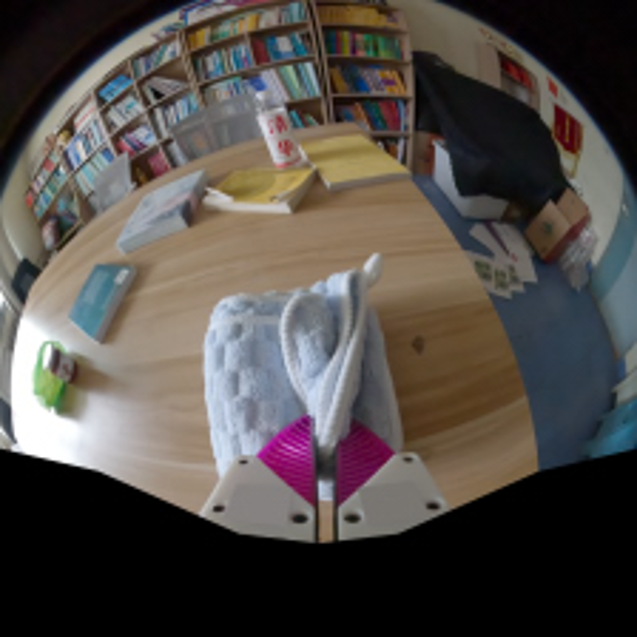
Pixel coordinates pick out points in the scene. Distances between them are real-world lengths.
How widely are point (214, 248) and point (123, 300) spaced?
0.220 metres

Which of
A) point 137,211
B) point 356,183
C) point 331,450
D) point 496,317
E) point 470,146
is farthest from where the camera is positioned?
point 470,146

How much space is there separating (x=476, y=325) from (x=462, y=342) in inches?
1.35

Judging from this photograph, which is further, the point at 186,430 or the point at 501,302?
the point at 501,302

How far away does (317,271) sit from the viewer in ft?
1.096

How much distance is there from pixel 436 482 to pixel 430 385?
0.107m

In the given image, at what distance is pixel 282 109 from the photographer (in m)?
0.355

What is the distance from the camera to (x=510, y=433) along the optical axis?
191 mm

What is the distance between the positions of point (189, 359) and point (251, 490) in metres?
0.261

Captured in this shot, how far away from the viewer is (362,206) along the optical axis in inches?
15.67

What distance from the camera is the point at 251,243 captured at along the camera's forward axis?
0.383 m

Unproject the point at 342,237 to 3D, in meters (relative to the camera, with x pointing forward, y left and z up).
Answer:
(0.362, -0.036, 0.122)

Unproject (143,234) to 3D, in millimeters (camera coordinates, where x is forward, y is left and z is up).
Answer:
(422, 386, 184)

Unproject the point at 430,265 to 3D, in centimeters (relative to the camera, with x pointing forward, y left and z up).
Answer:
(31.7, -15.6, 7.2)

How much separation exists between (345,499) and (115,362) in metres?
0.421

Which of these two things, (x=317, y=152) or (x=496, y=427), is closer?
(x=496, y=427)

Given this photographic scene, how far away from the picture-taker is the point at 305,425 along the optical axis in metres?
0.127

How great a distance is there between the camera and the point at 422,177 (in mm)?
1636

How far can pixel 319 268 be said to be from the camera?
337 millimetres

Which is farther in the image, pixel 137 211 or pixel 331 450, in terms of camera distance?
pixel 137 211

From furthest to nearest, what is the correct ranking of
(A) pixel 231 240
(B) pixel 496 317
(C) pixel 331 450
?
(A) pixel 231 240 → (B) pixel 496 317 → (C) pixel 331 450

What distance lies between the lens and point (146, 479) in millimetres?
207

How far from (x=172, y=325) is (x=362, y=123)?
72.74 inches
